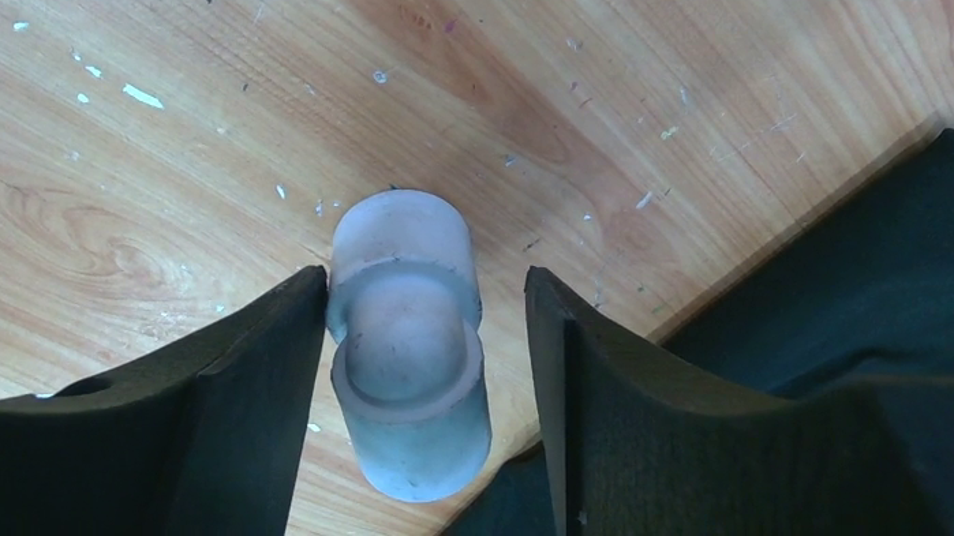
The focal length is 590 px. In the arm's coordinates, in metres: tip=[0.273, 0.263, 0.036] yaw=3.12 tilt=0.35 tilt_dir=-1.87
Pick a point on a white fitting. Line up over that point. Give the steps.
White fitting: at (403, 280)
Going straight down, the gripper lands at: (424, 282)
Offset right in the image ≈ -0.005 m
Offset up in the image ≈ 0.016 m
Image right, in the arm's axes = (cos(yaw), sin(yaw)) = (cos(3.12), sin(3.12)) = (-1.000, 0.022)
Image up, in the arm's axes = (-sin(yaw), cos(yaw)) = (-0.022, -1.000)
Move = offset right × image right + offset up × image up = -0.005 × (-1.000, 0.022) + 0.016 × (-0.022, -1.000) = (0.005, -0.016) m
Target = tip + move = (0.273, 0.263) + (0.005, -0.016) = (0.278, 0.247) m
Distance to move = √(0.005² + (-0.016)²) = 0.017 m
Lined up to begin with (within 0.02 m)? 0.017 < 0.02, so yes
